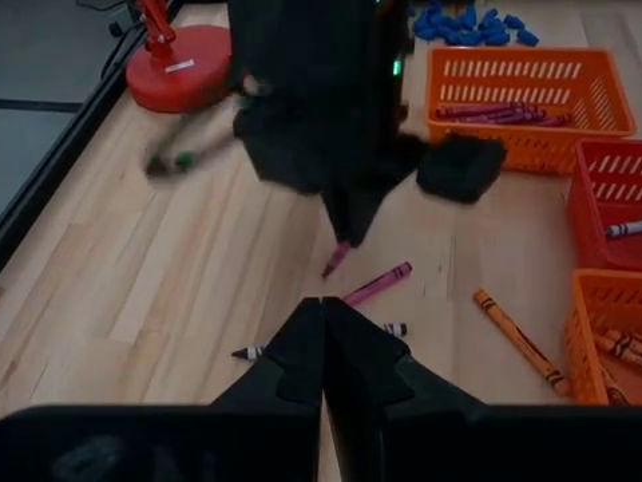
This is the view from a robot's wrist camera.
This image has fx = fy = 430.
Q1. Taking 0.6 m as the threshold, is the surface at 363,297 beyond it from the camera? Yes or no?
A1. no

